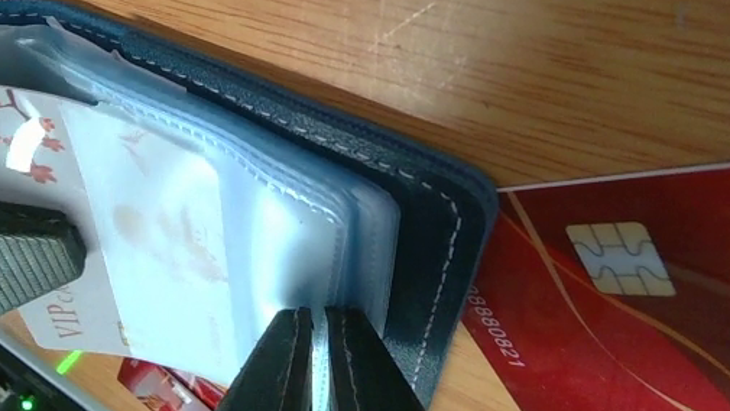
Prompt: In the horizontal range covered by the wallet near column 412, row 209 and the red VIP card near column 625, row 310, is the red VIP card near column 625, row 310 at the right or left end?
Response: Right

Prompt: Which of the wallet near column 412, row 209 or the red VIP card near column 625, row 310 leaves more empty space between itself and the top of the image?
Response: The red VIP card

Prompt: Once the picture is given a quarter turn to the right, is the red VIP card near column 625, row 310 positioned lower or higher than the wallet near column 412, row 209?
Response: Lower

